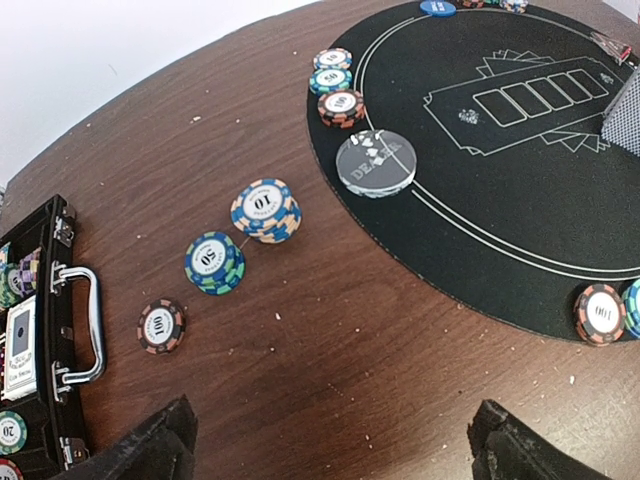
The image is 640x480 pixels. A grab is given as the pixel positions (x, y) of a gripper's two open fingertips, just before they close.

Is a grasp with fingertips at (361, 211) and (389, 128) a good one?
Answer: Yes

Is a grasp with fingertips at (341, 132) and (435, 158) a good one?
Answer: No

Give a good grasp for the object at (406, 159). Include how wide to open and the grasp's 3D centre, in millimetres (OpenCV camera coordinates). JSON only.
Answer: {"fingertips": [[324, 169], [431, 163]], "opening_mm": 82, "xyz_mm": [37, -63, 249]}

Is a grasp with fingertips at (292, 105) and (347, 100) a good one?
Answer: No

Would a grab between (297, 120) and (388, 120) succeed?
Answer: Yes

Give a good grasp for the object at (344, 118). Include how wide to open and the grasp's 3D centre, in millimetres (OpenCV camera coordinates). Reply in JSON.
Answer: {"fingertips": [[309, 118], [376, 107]], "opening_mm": 60, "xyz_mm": [12, -120, 279]}

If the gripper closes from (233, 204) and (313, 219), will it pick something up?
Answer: Yes

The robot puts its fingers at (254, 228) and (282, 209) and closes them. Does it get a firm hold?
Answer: No

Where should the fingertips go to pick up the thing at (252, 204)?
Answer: [[230, 243], [307, 195]]

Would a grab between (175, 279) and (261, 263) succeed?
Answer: Yes

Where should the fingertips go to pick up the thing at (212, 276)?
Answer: [[197, 231], [240, 301]]

